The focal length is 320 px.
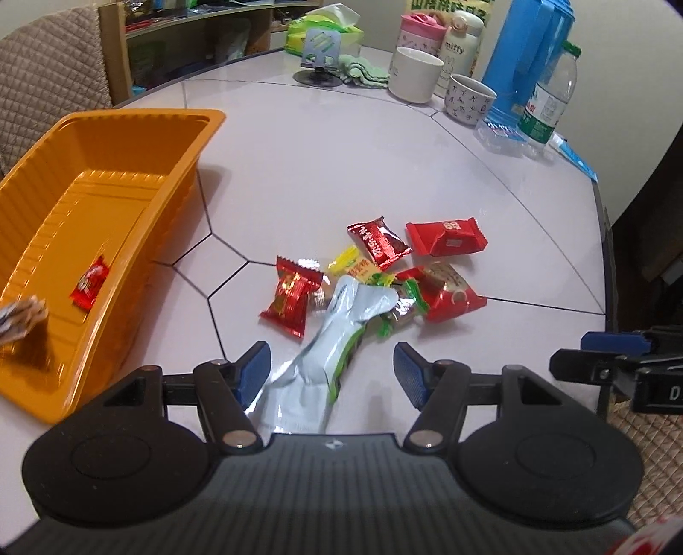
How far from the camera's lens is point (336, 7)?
0.48m

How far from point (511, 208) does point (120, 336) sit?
425 mm

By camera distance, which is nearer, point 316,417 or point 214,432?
point 214,432

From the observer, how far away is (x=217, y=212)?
26.9 cm

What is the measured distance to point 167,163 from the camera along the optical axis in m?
0.28

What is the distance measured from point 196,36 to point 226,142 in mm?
1226

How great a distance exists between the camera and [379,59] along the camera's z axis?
0.64 metres

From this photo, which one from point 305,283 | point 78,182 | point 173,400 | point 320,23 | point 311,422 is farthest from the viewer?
point 320,23

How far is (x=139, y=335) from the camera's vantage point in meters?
0.19

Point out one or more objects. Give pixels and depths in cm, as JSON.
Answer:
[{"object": "long silver-green foil pouch", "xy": [329, 340], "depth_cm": 19.1}]

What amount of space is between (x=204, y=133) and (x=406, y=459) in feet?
0.85

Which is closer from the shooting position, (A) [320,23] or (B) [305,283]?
(B) [305,283]

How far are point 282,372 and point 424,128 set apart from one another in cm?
40.3

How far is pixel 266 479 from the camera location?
0.158 feet

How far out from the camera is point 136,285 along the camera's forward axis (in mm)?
198

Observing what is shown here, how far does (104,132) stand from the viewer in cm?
24.9

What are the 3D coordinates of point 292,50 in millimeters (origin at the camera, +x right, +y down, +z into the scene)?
(-91, -478, 570)

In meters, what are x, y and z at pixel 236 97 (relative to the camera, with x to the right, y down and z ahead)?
(-0.147, -0.261, 0.415)
